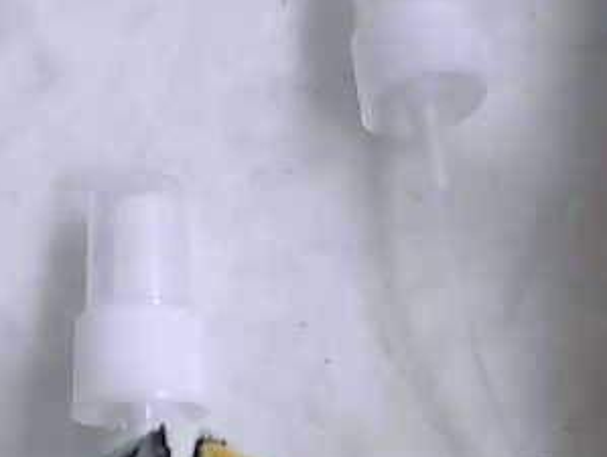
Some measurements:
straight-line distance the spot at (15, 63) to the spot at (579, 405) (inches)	5.0
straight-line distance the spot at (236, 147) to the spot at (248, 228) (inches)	0.7
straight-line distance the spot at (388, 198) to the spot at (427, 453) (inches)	2.0
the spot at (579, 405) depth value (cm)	17.1
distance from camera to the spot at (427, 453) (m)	0.163
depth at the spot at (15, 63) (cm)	18.2
